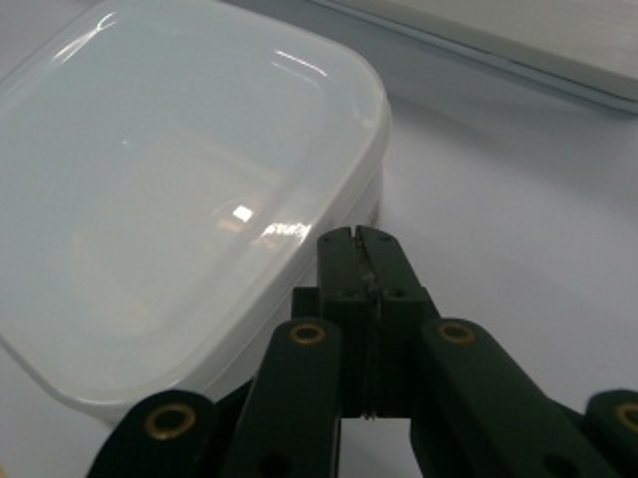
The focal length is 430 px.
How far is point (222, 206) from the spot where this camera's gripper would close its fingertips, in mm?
86

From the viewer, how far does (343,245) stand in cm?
10.8

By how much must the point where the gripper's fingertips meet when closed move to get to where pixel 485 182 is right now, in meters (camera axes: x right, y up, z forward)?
(0.056, 0.028, 0.056)

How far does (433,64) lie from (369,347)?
0.160 m

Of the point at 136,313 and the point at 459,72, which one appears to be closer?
the point at 136,313

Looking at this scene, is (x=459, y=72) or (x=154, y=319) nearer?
(x=154, y=319)

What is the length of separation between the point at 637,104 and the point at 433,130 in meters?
0.075

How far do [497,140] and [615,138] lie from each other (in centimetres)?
4.2

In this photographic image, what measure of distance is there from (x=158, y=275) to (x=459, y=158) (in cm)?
13.0

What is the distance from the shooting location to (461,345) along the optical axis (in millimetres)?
68

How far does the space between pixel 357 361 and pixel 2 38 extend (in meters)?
0.323

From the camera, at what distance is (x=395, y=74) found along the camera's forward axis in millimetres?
199

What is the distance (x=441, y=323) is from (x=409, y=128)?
0.422 feet

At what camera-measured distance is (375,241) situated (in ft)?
0.352

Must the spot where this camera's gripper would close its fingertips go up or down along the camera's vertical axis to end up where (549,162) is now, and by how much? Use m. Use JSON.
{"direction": "up", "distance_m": 0.036}

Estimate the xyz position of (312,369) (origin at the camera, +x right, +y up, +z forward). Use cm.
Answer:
(-0.1, -1.9, 6.2)

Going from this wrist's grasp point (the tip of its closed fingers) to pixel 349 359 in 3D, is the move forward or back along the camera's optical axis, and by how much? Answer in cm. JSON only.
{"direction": "back", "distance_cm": 3.3}

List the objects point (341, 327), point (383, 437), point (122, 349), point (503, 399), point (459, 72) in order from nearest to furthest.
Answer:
point (503, 399) < point (341, 327) < point (383, 437) < point (122, 349) < point (459, 72)

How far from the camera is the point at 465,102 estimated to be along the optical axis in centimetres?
18.5

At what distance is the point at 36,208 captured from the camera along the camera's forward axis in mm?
194

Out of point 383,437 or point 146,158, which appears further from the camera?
point 146,158

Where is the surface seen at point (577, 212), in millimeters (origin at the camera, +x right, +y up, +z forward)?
(93, 10, 156)

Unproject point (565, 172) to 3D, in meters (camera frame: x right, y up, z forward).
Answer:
(0.093, 0.025, 0.163)

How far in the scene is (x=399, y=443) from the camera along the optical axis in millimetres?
136

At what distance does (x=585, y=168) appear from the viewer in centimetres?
16.3

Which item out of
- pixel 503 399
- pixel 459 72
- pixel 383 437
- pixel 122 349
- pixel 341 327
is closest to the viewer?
pixel 503 399

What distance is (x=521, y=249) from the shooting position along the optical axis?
0.154 meters
